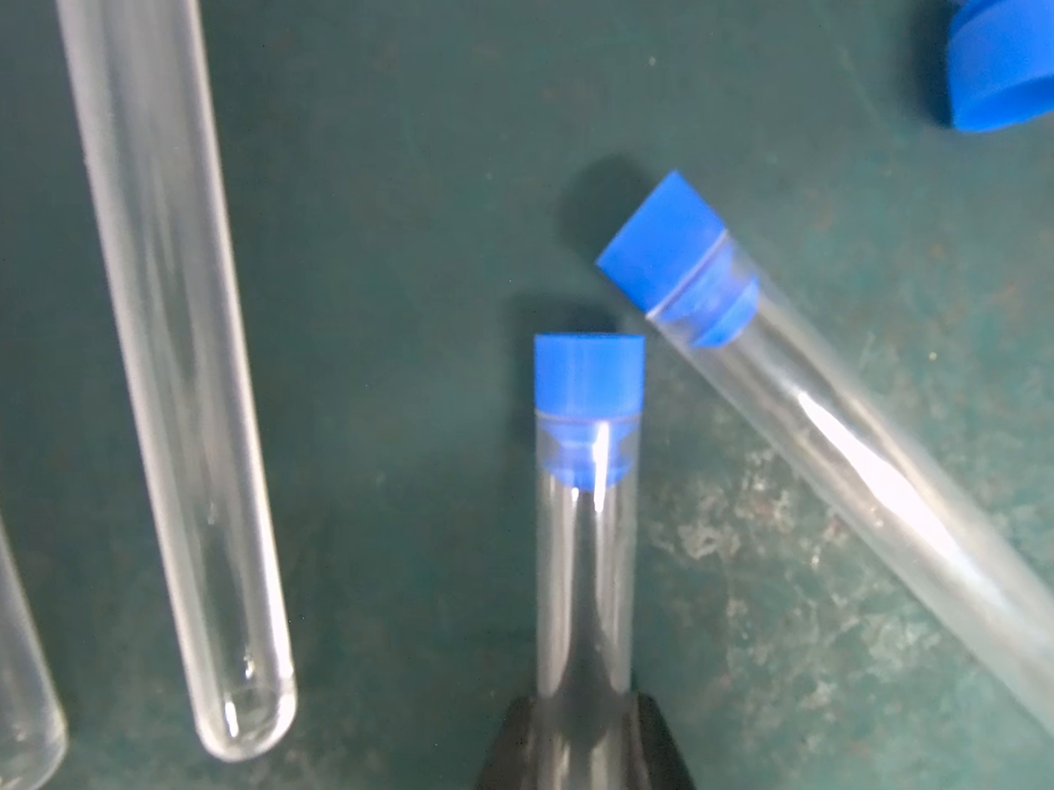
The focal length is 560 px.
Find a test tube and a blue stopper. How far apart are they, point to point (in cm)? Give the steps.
Test tube: pixel (676, 259), depth ≈ 7.9 cm
Blue stopper: pixel (1021, 43), depth ≈ 6.9 cm
Difference across the image ≈ 4.6 cm
Depth difference = 7.9 − 6.9 = 1.0 cm
Distance = √(difference across the image² + depth difference²) = √(4.6² + 1.0²) = 4.7 cm
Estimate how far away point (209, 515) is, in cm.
8.6
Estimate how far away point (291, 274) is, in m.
0.081
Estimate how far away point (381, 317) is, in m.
0.083
